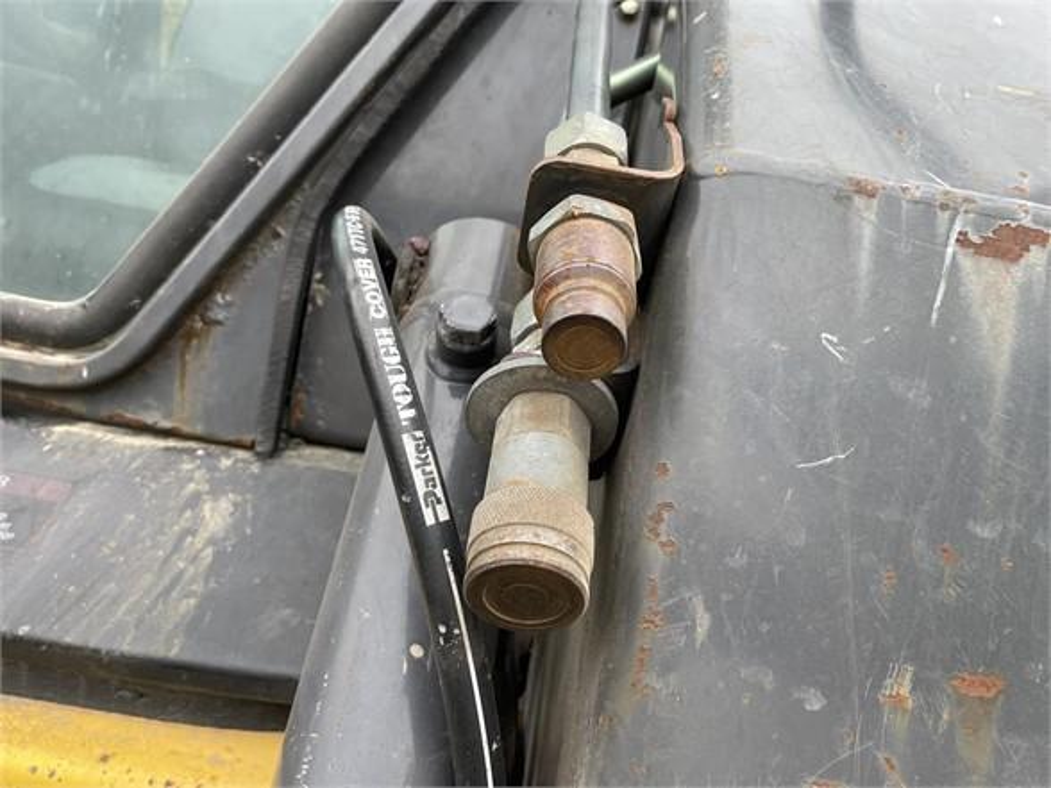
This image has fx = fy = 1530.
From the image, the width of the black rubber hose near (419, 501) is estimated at 16 mm.
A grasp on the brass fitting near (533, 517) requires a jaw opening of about 39 mm.
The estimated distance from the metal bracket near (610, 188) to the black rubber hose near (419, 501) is 135 mm.
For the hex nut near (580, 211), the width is 34 mm.
